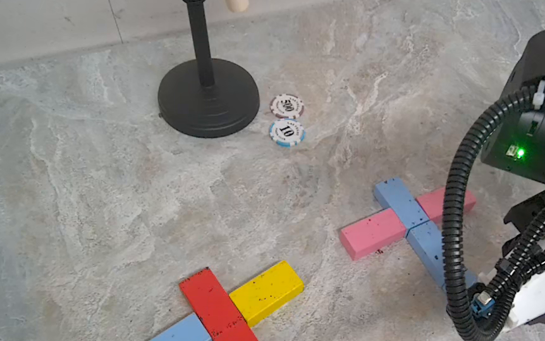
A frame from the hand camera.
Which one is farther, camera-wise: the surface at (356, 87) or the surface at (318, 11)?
Checking the surface at (356, 87) against the surface at (318, 11), the farther from the camera turns out to be the surface at (318, 11).
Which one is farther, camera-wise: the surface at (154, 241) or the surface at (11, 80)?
Checking the surface at (154, 241) against the surface at (11, 80), the farther from the camera turns out to be the surface at (11, 80).
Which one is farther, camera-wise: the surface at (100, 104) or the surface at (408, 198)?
Checking the surface at (100, 104) against the surface at (408, 198), the farther from the camera turns out to be the surface at (100, 104).
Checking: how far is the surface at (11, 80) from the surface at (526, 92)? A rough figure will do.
Taking depth into account, the surface at (11, 80) and the surface at (526, 92) are 22 in apart.
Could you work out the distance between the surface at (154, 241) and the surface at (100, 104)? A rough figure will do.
The distance from the surface at (154, 241) to the surface at (100, 104) is 8 in.
